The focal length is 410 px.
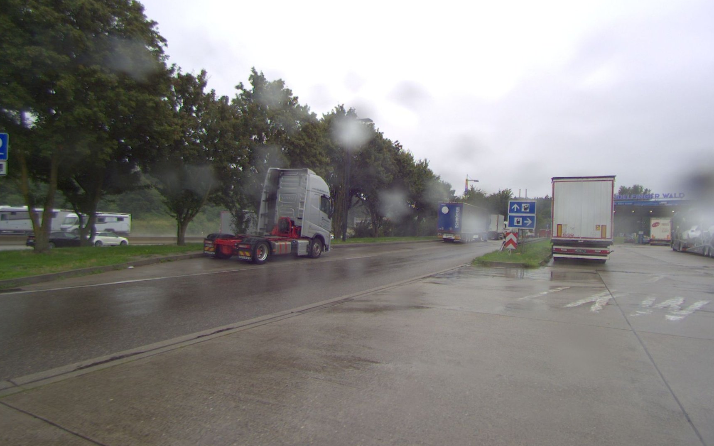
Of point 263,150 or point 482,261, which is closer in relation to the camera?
point 482,261

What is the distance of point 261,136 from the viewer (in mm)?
20821

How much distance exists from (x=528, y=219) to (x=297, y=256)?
13.5m

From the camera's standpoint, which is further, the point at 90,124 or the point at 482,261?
the point at 482,261

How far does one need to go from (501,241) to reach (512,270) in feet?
4.90

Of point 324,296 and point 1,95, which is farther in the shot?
point 1,95

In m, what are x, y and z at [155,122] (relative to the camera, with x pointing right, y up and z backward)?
(-7.36, 3.53, -15.06)

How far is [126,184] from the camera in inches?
752

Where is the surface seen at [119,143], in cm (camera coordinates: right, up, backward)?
(-938, 304, -1624)

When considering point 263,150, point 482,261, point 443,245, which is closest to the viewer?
point 482,261

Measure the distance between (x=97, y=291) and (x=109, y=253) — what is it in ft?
17.9

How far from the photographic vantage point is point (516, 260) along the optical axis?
57.3 feet

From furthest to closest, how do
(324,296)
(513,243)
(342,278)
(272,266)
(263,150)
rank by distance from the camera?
(263,150)
(513,243)
(272,266)
(342,278)
(324,296)

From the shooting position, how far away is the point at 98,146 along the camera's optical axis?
1559 centimetres

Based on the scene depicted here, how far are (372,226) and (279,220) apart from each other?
72.9 feet

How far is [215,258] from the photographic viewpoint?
1557 cm

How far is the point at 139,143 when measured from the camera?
16.3m

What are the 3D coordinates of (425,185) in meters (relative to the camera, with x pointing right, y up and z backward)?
(7.82, 4.12, -47.04)

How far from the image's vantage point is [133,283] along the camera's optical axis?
31.7 feet

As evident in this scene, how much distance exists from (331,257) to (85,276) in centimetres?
910

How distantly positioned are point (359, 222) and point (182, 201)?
24.3m

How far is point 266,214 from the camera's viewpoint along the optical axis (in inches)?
755

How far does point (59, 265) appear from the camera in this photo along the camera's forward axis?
35.1 feet
